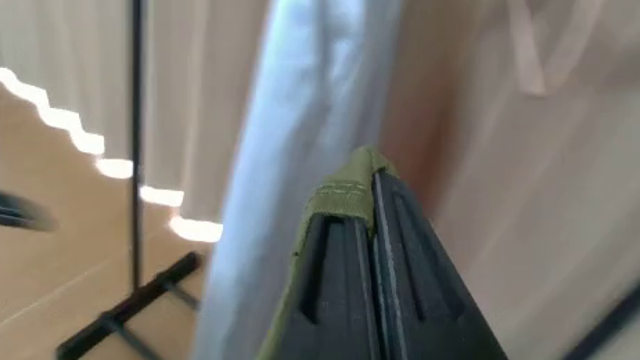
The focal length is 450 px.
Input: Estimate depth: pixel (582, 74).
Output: ~56.4 cm
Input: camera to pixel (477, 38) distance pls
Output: ~60.4 cm
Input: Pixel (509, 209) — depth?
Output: ~70.3 cm
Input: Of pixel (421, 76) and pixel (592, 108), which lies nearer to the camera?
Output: Pixel (592, 108)
